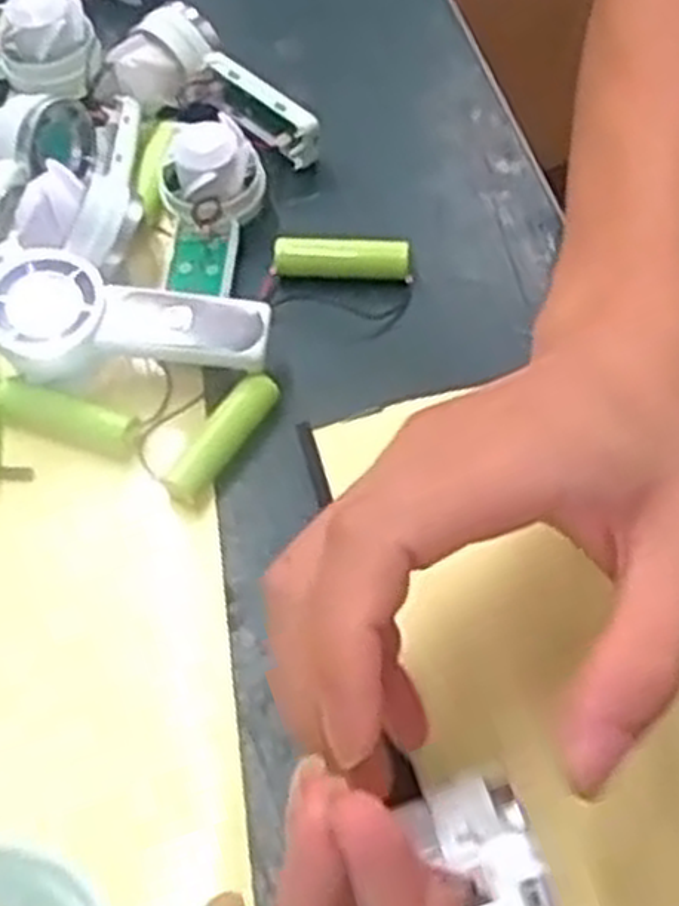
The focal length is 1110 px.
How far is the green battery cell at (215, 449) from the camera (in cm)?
37.3
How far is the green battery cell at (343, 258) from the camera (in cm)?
42.1
